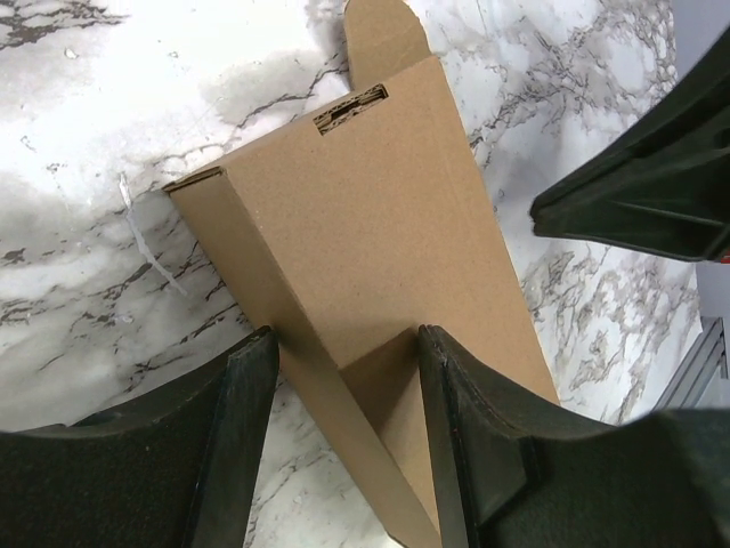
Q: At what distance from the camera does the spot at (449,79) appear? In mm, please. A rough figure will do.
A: ~236 mm
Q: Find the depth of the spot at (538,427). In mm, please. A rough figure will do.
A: ~66 mm
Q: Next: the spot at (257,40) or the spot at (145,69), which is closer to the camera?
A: The spot at (145,69)
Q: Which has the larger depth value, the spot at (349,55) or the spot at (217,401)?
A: The spot at (349,55)
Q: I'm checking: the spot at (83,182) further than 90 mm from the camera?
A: Yes
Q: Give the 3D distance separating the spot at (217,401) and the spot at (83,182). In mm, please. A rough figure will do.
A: ~87 mm
